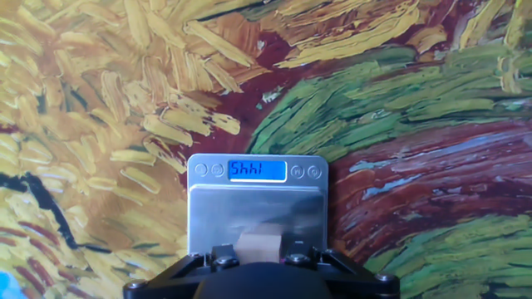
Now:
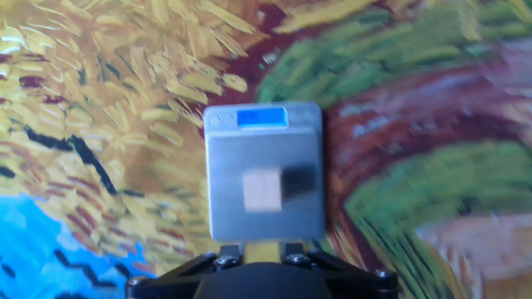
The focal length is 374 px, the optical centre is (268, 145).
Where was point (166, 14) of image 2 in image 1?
[146, 36]
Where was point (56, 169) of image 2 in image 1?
[5, 212]
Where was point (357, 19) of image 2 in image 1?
[374, 58]
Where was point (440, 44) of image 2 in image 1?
[474, 96]
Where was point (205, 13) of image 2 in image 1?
[193, 38]
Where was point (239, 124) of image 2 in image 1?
[230, 176]
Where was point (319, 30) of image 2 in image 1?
[329, 68]
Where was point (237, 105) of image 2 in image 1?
[228, 153]
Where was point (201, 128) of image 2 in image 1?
[183, 174]
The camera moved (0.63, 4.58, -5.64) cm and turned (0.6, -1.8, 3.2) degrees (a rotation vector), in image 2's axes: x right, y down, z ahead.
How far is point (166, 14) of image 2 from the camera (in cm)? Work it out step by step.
Match in image 1: (146, 36)
Lens distortion: small
Corrected for the turn = (146, 36) rotated by (-0.6, 1.8, -3.2) degrees = (154, 48)
Parallax in y = 48 − 14 = 34 px
Pixels from centre = 48 − 145 = -97 px
Depth = (focal length × move down − pixels from centre × move ahead) / parallax = (374 × 4.58 − (-97) × (-5.64)) / 34 = (1712.92 − 547.08) / 34 = 1165.84 / 34 = 34.3 cm
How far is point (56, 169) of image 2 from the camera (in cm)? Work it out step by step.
Match in image 1: (5, 212)
Lens distortion: small
Corrected for the turn = (5, 212) rotated by (-0.6, 1.8, -3.2) degrees = (26, 229)
Parallax in y = 229 − 169 = 60 px
Pixels from centre = 229 − 145 = 84 px
Depth = (focal length × move down − pixels from centre × move ahead) / parallax = (374 × 4.58 − 84 × (-5.64)) / 60 = (1712.92 − (-473.76)) / 60 = 2186.68 / 60 = 36.4 cm
